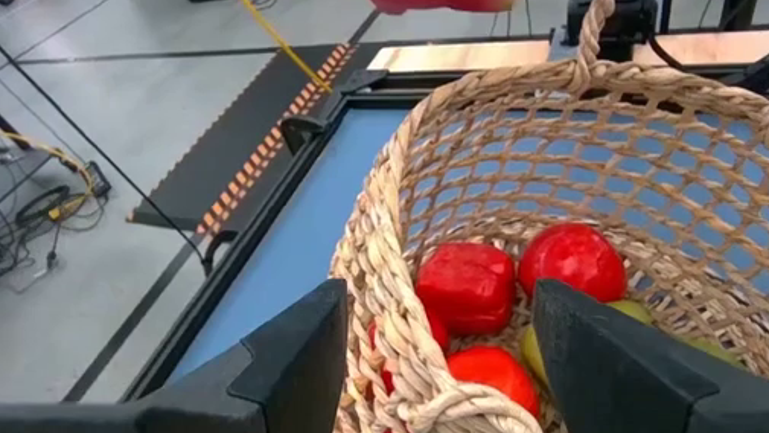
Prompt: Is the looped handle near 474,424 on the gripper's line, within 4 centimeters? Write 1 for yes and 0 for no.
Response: 0

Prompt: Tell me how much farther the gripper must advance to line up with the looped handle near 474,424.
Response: I'd say 4.0 centimeters.

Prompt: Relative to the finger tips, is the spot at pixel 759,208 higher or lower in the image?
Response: In the image, the spot at pixel 759,208 appears higher than the finger tips.

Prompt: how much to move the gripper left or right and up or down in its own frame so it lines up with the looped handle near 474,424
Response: You'd move 1.8 centimeters right and 7.2 centimeters down.

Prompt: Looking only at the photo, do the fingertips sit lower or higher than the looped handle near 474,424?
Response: In the photo, the fingertips appear higher than the looped handle near 474,424.

